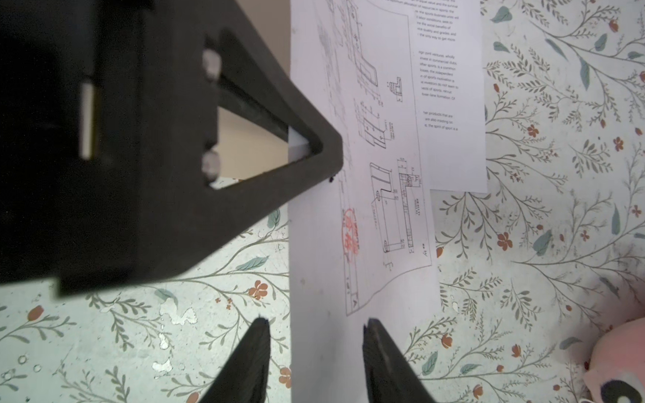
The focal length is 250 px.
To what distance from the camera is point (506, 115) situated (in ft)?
0.930

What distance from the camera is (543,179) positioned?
288 millimetres

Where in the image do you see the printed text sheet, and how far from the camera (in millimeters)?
(452, 149), 266 millimeters

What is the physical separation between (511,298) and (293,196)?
0.298 meters

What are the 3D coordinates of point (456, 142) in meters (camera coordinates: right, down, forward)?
(0.144, -0.060, 0.268)

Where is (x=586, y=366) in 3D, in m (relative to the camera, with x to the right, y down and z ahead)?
(0.285, 0.167, 0.281)

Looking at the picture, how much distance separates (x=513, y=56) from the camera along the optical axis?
29.2 centimetres

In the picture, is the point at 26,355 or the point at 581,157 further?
the point at 581,157

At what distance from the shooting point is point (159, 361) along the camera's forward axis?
19.9cm

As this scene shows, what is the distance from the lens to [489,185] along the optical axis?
0.272m

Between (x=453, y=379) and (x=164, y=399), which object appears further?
(x=453, y=379)

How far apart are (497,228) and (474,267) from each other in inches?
1.92

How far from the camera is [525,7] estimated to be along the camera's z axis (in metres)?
0.301

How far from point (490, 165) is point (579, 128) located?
139mm

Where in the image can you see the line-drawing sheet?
(379, 149)

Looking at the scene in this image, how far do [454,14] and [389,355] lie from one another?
34.3 cm

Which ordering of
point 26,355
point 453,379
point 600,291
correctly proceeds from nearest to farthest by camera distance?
point 26,355
point 453,379
point 600,291

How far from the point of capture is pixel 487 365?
0.257 meters

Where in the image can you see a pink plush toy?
[631, 371]

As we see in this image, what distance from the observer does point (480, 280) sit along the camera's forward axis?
10.32 inches
